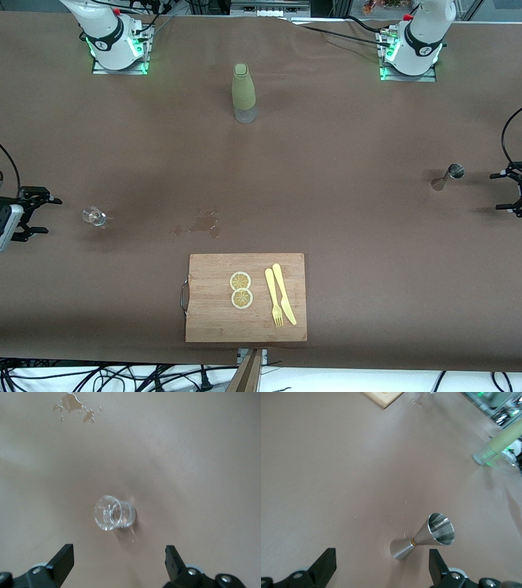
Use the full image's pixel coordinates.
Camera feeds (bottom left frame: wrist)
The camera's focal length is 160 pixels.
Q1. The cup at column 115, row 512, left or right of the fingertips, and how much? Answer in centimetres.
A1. Roughly 1.8cm left for the cup at column 115, row 512.

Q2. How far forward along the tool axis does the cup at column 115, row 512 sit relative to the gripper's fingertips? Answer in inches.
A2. Something like 4.9in.

